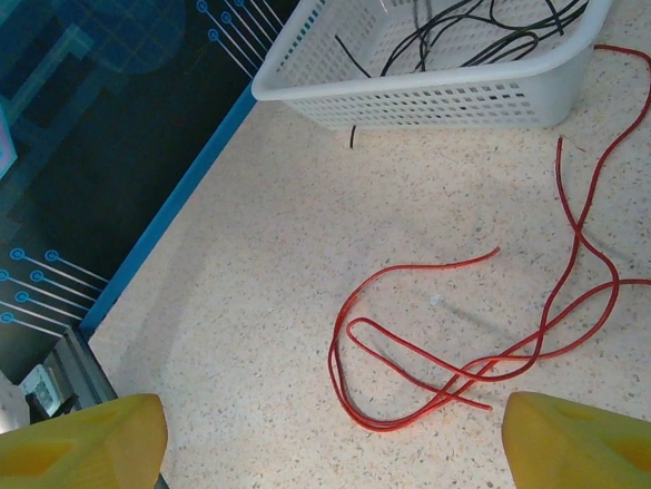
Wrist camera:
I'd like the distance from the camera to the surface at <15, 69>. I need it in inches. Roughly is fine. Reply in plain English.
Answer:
The distance between the lens and the surface at <15, 69> is 22 in.
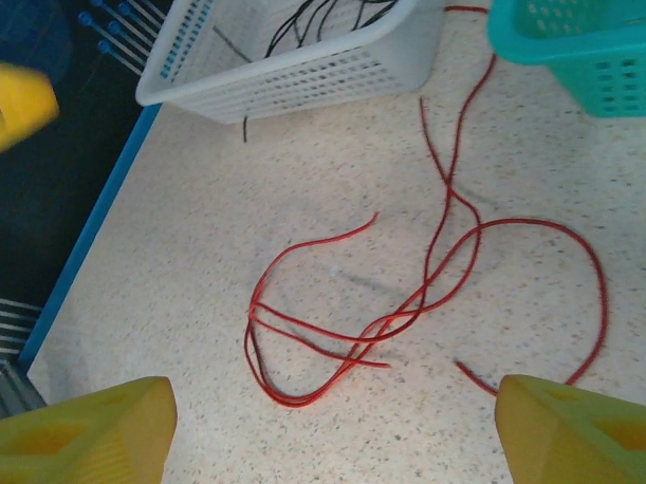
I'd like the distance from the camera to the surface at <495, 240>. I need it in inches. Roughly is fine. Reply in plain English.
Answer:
The distance between the lens and the surface at <495, 240> is 11 in.
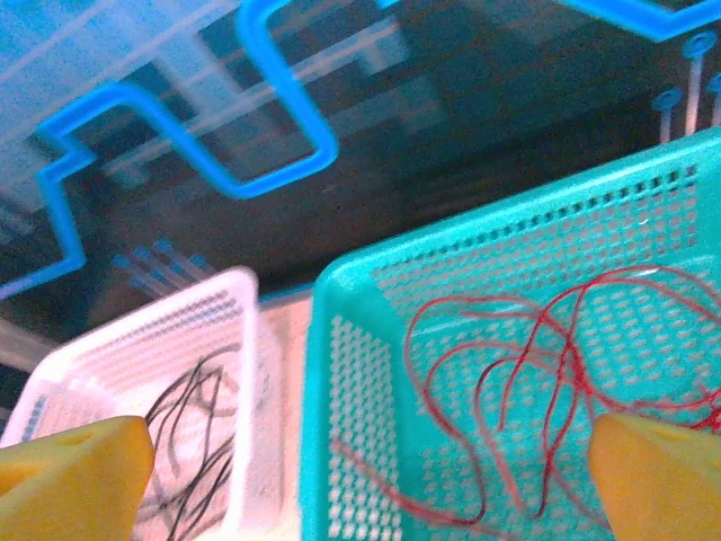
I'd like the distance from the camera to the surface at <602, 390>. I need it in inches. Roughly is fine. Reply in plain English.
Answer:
The distance between the lens and the surface at <602, 390> is 13 in.
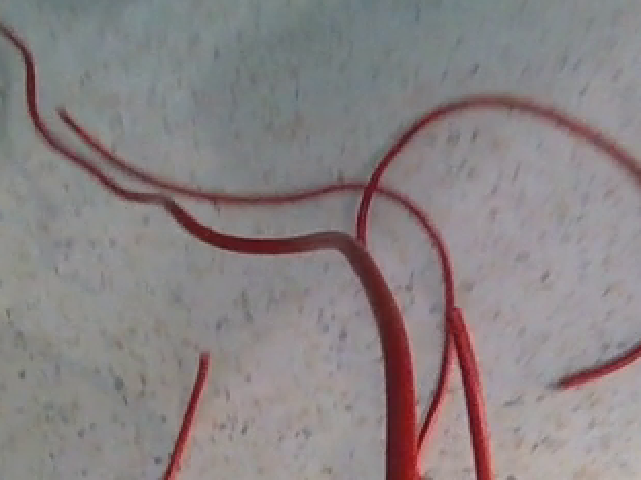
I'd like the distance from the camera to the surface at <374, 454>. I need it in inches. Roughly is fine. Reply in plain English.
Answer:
The distance between the lens and the surface at <374, 454> is 11 in.
